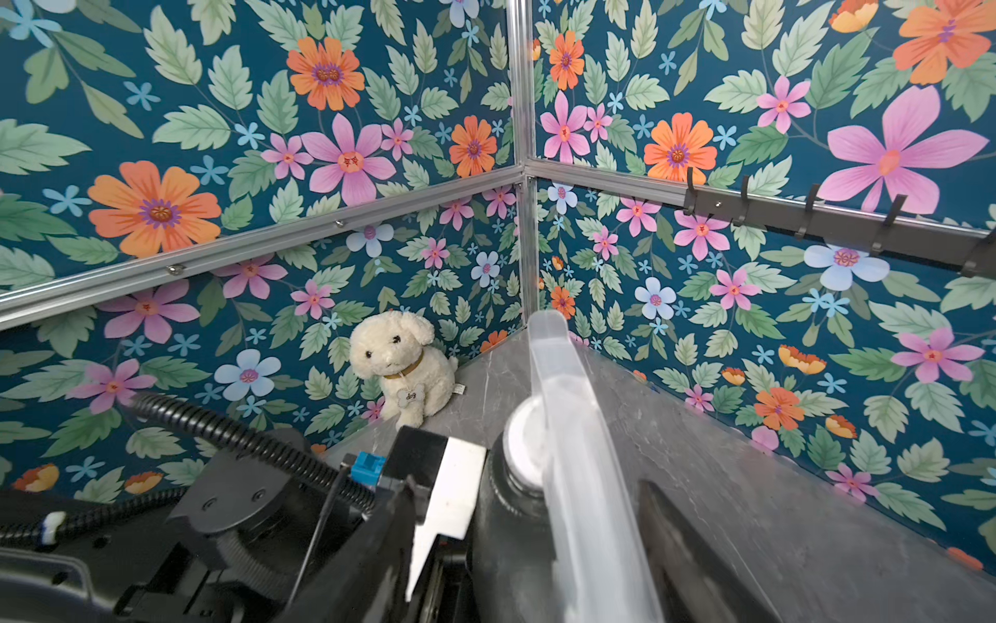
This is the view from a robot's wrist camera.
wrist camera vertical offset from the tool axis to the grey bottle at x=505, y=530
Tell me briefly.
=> That's 0.051 metres down, gripper frame.
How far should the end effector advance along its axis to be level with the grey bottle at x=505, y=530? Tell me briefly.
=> That'd be 0.025 metres.
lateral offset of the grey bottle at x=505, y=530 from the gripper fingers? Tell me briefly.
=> Close to 0.004 metres left.
